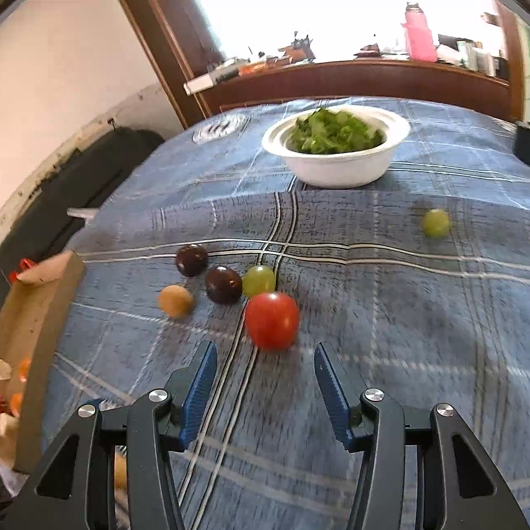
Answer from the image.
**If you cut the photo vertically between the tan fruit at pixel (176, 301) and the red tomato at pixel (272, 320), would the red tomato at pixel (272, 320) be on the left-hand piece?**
no

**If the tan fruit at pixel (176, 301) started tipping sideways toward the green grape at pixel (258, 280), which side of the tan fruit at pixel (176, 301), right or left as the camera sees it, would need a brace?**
right

